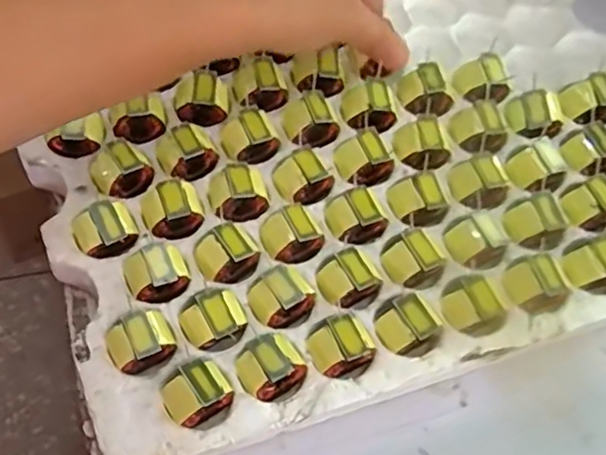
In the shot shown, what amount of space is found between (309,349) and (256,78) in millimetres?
166

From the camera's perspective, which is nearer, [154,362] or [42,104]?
[42,104]

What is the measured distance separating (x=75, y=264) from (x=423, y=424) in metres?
0.20

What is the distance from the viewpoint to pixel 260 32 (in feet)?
1.04

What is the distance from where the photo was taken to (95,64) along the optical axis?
0.878 ft

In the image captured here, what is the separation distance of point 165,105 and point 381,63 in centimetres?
12.7

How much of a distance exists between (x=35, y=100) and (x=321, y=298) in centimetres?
16.6

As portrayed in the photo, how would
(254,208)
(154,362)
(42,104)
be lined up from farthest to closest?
(254,208), (154,362), (42,104)

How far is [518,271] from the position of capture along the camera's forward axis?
352 millimetres

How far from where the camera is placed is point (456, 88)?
1.367 feet

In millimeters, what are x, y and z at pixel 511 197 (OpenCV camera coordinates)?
(113, -15, 381)

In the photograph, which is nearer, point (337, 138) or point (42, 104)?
point (42, 104)

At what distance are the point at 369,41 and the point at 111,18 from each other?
0.533ft

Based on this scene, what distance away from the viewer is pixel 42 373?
3.268ft

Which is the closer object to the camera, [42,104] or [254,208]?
[42,104]

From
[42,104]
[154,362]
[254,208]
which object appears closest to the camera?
[42,104]

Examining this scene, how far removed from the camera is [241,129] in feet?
1.20

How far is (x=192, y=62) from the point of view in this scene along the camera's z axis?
306 millimetres

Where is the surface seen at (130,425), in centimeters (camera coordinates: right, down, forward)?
(-8.0, 9.2, 28.1)

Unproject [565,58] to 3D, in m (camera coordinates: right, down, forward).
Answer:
(0.163, -0.103, 0.449)

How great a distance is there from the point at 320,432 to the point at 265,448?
0.03m

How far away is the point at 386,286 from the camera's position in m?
0.34

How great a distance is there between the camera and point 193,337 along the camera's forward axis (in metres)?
0.30
